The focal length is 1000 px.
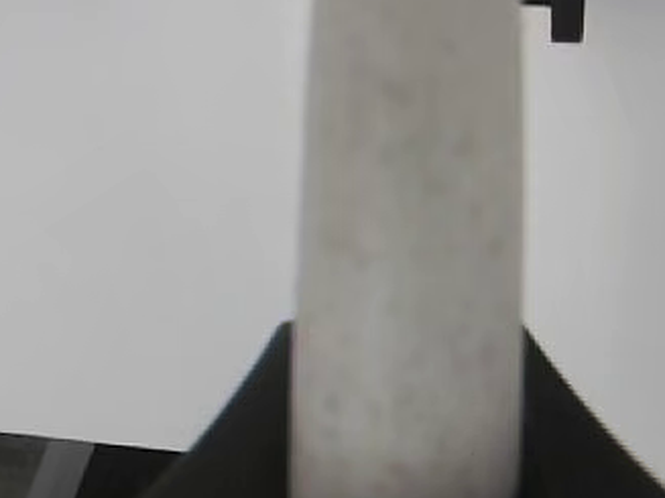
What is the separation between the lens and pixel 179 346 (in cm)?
33.0

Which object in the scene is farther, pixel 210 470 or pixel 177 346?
pixel 177 346

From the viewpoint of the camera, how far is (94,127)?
12.09 inches

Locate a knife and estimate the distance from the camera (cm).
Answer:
(409,147), 8.3 cm

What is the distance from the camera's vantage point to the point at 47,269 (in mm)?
331

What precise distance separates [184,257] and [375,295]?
0.24 m

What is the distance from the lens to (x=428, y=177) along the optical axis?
0.08 m

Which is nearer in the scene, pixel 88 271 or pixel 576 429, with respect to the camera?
pixel 576 429

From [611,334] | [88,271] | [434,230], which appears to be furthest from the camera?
[88,271]

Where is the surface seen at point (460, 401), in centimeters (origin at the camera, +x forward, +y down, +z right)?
(8.5, 1.3, 1.1)

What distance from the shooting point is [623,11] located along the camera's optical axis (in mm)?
255

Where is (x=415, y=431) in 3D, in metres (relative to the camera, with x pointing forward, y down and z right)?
(0.084, 0.015, 0.007)

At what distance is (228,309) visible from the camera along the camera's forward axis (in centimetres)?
32.1

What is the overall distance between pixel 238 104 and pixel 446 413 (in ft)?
0.72

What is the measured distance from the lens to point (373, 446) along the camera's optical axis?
3.32 inches

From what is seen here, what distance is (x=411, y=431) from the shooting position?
0.275 feet

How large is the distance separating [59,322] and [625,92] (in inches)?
7.68

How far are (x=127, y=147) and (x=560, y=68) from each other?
13.2cm
